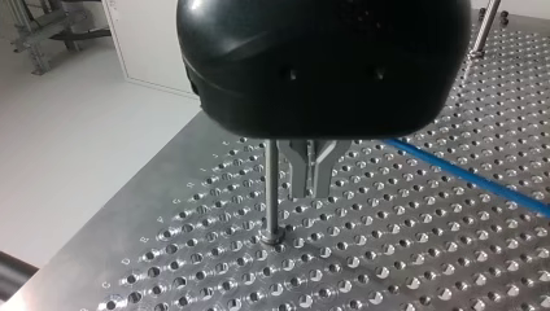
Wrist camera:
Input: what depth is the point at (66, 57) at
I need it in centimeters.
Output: 195.9 centimeters.
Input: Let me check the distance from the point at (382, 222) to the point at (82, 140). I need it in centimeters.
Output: 144.9 centimeters.
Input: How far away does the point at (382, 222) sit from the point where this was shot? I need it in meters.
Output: 0.299 meters.
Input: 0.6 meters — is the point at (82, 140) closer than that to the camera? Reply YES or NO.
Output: NO.
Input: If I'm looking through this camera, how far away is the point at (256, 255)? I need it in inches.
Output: 10.9 inches.
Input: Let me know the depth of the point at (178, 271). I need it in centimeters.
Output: 26.7 centimeters.
